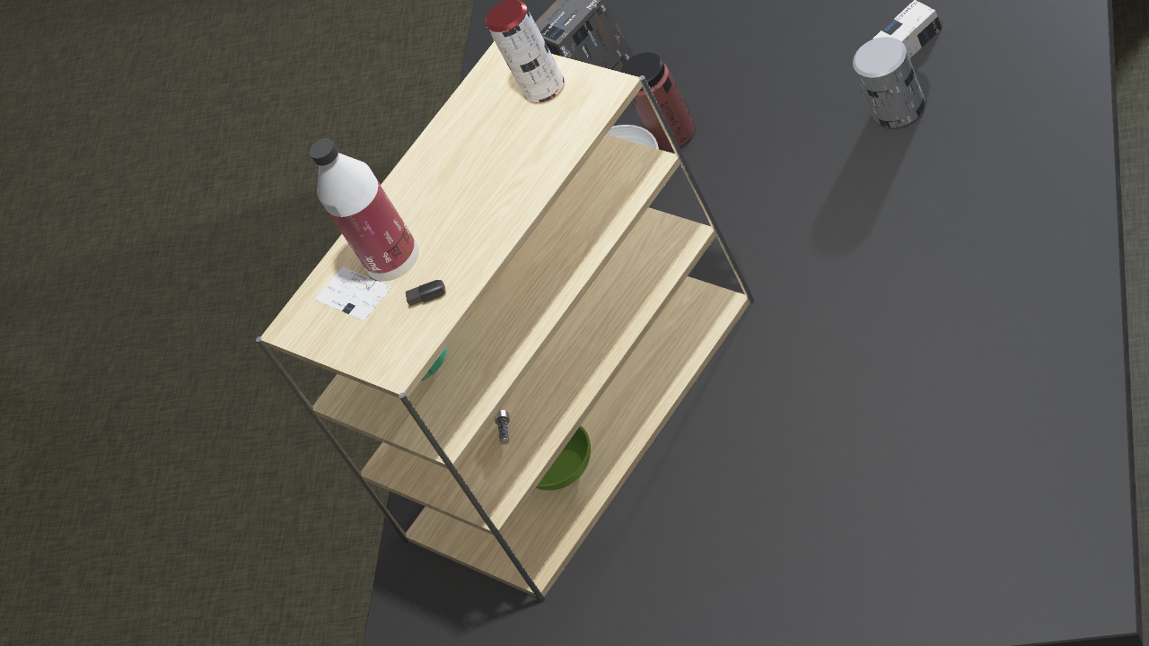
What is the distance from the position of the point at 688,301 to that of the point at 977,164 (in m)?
0.425

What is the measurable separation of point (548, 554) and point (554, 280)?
363 millimetres

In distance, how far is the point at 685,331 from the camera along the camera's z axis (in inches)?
131.85

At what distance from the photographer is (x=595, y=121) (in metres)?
3.021

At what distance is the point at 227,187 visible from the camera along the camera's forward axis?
5176 mm

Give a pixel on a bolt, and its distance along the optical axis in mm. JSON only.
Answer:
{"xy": [503, 425], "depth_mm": 3146}

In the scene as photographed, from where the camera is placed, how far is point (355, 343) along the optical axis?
2.936 metres

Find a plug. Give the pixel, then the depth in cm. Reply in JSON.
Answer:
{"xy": [425, 292], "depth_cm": 292.3}

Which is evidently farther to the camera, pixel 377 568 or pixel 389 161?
pixel 389 161

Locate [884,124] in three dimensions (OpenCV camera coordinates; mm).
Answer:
(424, -272, 3454)

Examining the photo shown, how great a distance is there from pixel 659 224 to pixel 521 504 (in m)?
0.439

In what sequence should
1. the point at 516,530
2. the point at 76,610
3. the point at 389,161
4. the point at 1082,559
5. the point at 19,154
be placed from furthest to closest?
the point at 19,154
the point at 389,161
the point at 76,610
the point at 516,530
the point at 1082,559

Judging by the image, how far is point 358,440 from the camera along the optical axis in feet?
15.102

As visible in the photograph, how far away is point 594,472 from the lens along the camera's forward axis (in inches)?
128.15

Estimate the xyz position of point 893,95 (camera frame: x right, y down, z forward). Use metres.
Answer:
(0.430, -0.307, 3.403)

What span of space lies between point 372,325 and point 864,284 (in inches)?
28.08

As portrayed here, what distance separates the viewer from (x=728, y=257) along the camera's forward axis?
3283 mm

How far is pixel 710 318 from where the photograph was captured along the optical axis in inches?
131.80

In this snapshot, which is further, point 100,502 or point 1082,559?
point 100,502
